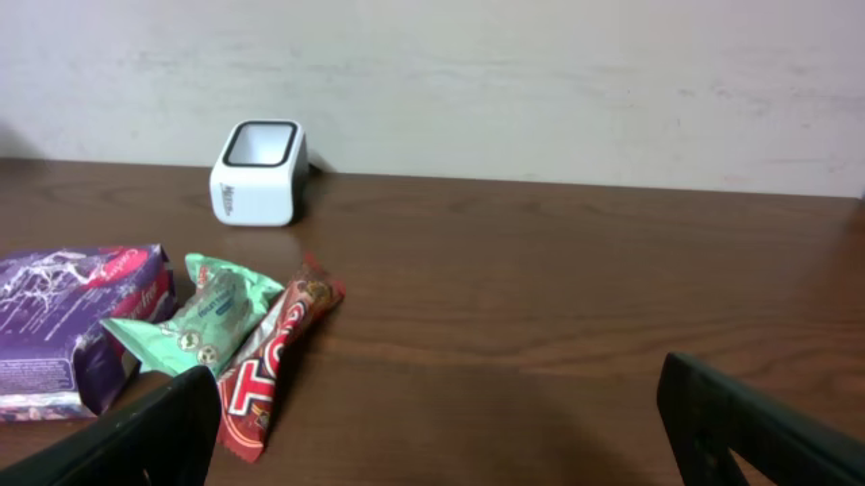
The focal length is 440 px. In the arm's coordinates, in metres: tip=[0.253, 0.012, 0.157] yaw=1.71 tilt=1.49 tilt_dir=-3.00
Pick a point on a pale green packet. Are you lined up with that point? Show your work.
Pale green packet: at (199, 336)
Spot straight below the gripper: below the image
Offset right in the image ~ -0.149 m
Offset up in the image ~ 0.150 m
Image right, in the arm's axes = (cos(yaw), sin(yaw)) = (cos(1.71), sin(1.71)) = (-0.139, 0.990)
Image up, in the arm's axes = (-sin(yaw), cos(yaw)) = (-0.990, -0.139)
Move = offset right * image right + offset up * image up = -0.149 * (-0.139, 0.990) + 0.150 * (-0.990, -0.139) = (-0.128, -0.168) m
New position = tip + move = (0.253, 0.012) + (-0.128, -0.168) = (0.125, -0.156) m
Length of the move = sqrt((-0.128)**2 + (-0.168)**2) = 0.211 m
Lined up (within 0.02 m)? 0.211 >= 0.02, so no
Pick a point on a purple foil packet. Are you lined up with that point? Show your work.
Purple foil packet: at (68, 285)
Spot straight below the gripper: below the image
Offset right in the image ~ -0.245 m
Offset up in the image ~ 0.175 m
Image right, in the arm's axes = (cos(yaw), sin(yaw)) = (cos(1.71), sin(1.71)) = (-0.139, 0.990)
Image up, in the arm's axes = (-sin(yaw), cos(yaw)) = (-0.990, -0.139)
Move = offset right * image right + offset up * image up = -0.245 * (-0.139, 0.990) + 0.175 * (-0.990, -0.139) = (-0.139, -0.267) m
New position = tip + move = (0.253, 0.012) + (-0.139, -0.267) = (0.114, -0.255) m
Length of the move = sqrt((-0.139)**2 + (-0.267)**2) = 0.301 m
Lined up (within 0.02 m)? 0.301 >= 0.02, so no
